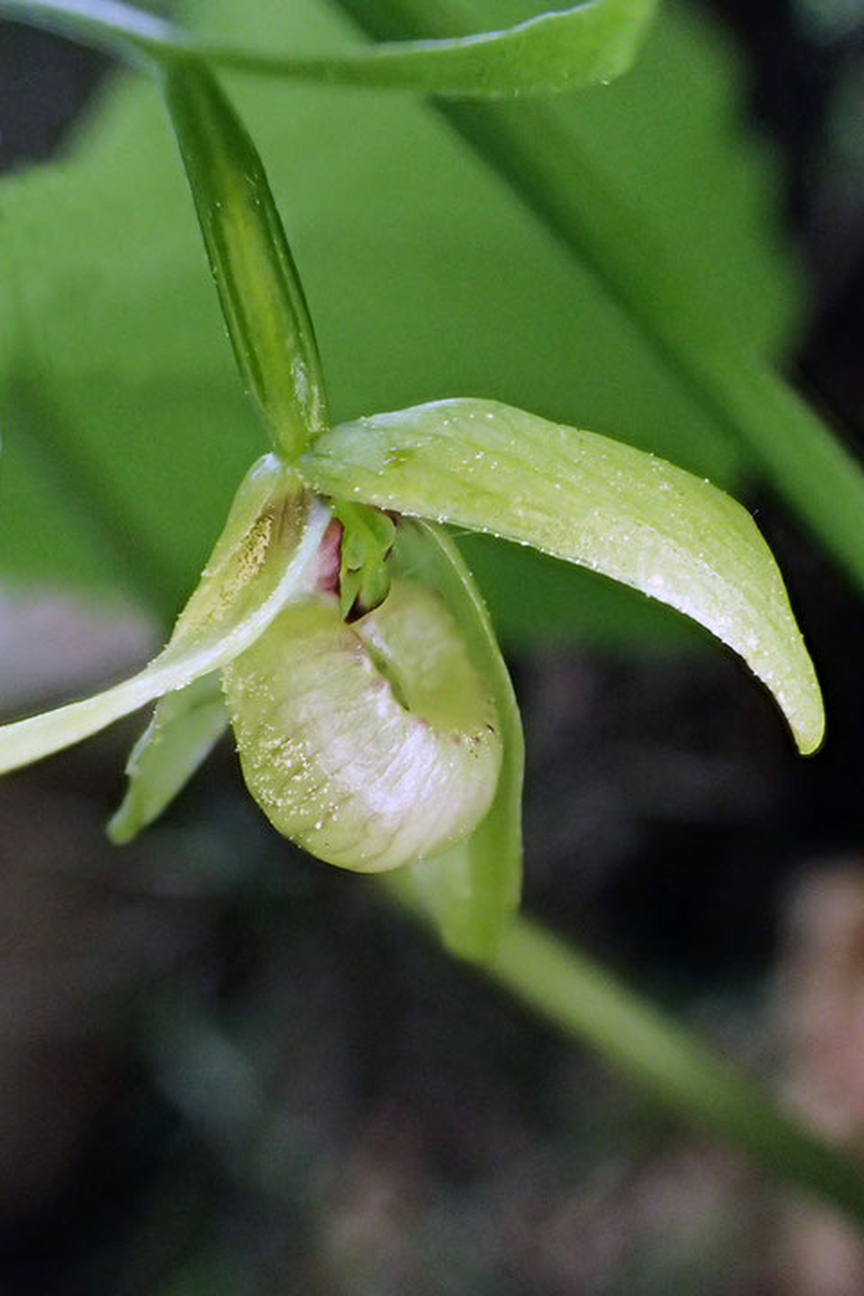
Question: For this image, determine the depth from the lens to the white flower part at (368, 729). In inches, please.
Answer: 4.6 inches

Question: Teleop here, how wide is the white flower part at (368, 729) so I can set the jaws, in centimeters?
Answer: 1.4 centimeters

